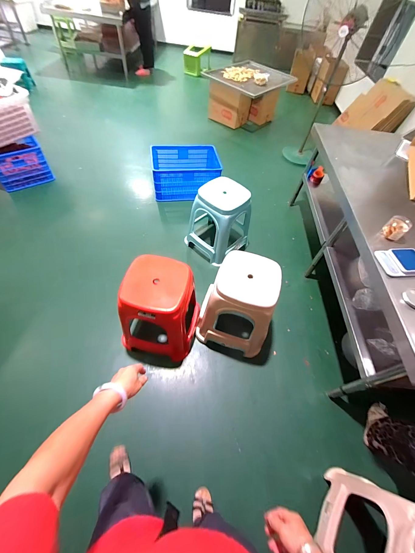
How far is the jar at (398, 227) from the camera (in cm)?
104.7
